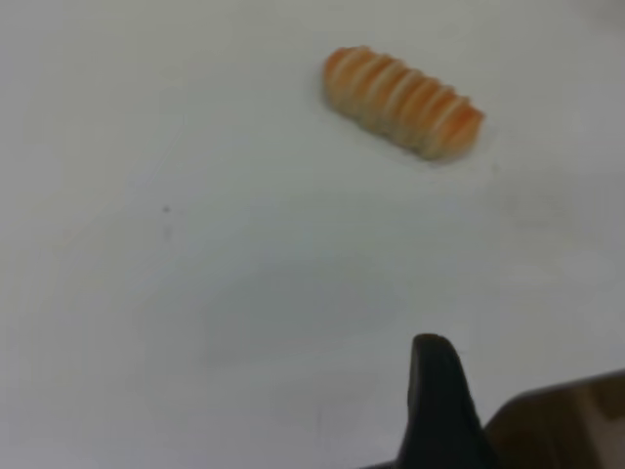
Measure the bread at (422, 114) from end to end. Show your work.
Real size ≈ 14.3 cm
Edges: (324, 65), (475, 141)
Size in the image = √((475 - 324)² + (141 - 65)²) = 169 px
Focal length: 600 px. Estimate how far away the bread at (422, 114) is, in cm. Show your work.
Depth = focal length · real size / size in the image = 600 · 14.3 / 169 = 50.8 cm
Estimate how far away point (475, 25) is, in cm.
56.9
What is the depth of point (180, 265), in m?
0.47
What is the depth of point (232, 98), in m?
0.54
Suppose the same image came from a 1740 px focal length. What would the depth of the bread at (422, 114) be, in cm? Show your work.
Depth = focal length · real size / size in the image = 1740 · 14.3 / 169 = 147.2 cm
